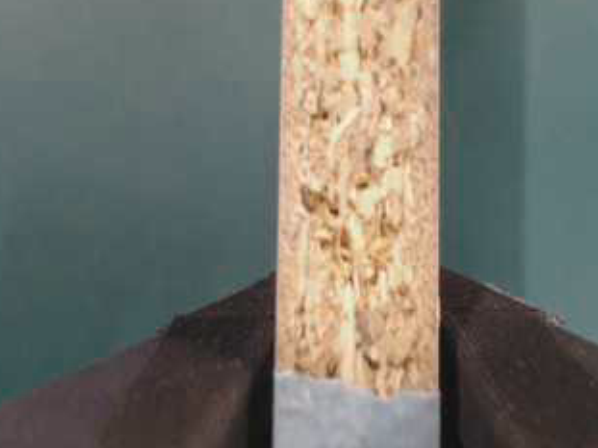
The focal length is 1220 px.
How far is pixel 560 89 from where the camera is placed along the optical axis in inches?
2.51

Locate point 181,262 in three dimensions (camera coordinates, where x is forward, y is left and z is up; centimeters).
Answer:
(6.3, 0.6, -0.2)

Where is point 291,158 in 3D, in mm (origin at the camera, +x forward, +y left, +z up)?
(50, 0, 3)

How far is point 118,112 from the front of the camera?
6.4cm

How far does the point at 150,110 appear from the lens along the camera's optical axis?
0.209 feet

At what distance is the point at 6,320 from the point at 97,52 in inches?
0.57

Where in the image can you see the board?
(360,91)

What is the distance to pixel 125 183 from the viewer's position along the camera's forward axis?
6.3 cm

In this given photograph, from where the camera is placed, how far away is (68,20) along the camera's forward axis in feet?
0.210

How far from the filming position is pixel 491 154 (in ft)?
0.207

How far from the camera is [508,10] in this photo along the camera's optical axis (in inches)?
2.52

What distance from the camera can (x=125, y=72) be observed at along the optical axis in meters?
0.064

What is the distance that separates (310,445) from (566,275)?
22 millimetres
